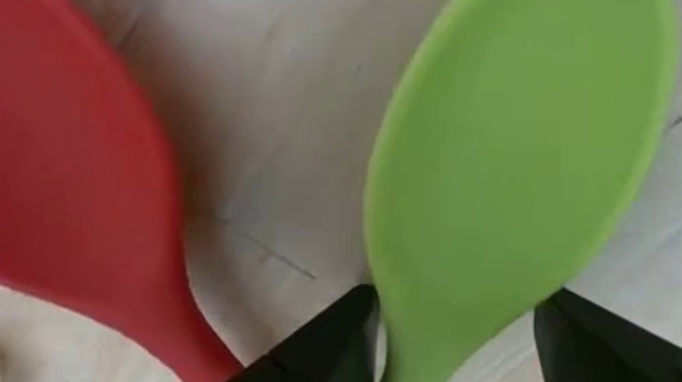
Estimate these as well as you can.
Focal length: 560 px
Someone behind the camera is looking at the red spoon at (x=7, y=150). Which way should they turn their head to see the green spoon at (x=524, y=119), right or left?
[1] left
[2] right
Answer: [2] right
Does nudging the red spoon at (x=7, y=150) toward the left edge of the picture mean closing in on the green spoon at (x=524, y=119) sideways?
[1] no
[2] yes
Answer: [1] no
